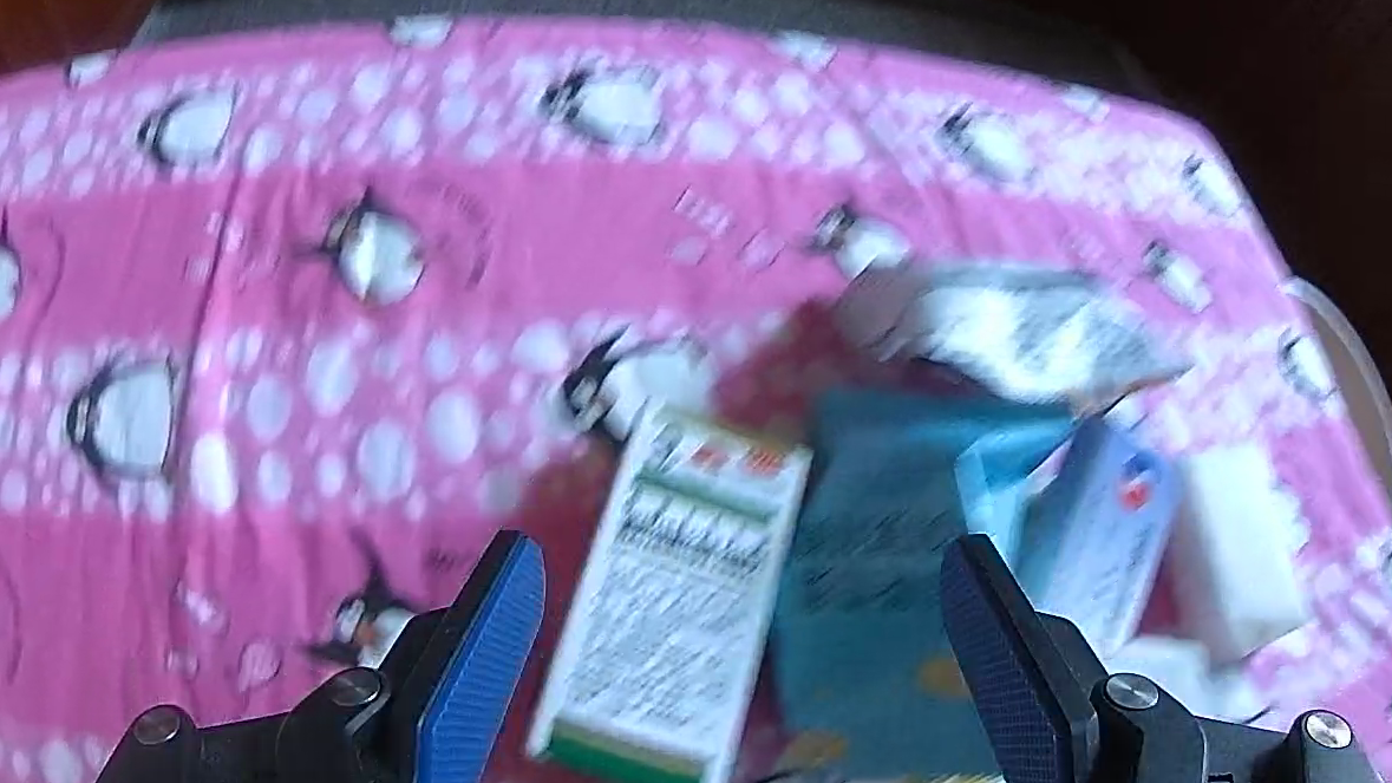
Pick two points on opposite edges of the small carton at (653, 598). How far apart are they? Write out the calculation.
Physical size ≈ 5.1 cm
Edges: (581, 576), (765, 633)
Size in pixels = √((765 - 581)² + (633 - 576)²) = 193 px
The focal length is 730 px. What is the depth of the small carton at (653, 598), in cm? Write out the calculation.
Distance = focal length · physical size / size in pixels = 730 · 5.1 / 193 = 19.3 cm
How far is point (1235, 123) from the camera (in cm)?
118.8
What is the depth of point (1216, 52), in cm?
118.6
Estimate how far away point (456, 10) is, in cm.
104.8
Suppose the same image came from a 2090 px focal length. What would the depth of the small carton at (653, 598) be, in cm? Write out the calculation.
Distance = focal length · physical size / size in pixels = 2090 · 5.1 / 193 = 55.2 cm
